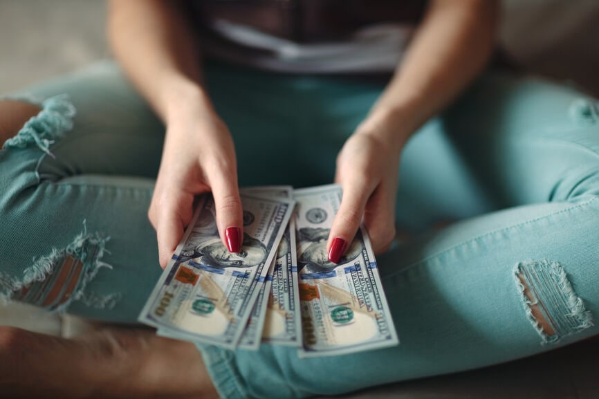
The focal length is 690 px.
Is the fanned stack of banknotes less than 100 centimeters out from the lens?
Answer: yes
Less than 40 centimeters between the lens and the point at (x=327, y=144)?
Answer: no
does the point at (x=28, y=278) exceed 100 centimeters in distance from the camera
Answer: no
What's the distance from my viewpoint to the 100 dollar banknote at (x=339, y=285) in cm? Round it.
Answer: 56
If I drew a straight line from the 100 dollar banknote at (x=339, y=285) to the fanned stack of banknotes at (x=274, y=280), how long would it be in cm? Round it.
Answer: 5
